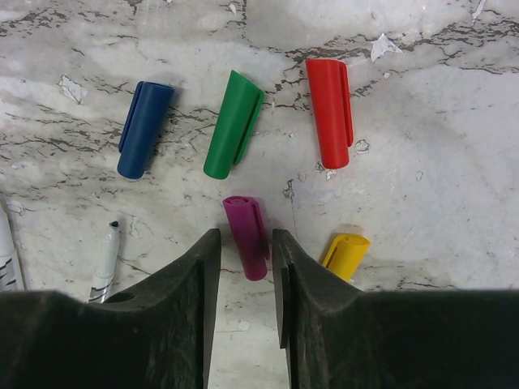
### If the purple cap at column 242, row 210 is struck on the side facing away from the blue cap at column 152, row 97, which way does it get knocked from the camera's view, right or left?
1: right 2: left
2

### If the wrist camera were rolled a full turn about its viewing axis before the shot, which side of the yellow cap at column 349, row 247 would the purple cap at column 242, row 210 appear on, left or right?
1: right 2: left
2

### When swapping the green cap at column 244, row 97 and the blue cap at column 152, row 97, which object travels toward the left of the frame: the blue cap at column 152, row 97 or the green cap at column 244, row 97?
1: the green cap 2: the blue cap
1

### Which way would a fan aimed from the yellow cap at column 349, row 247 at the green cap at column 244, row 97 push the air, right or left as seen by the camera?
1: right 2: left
2

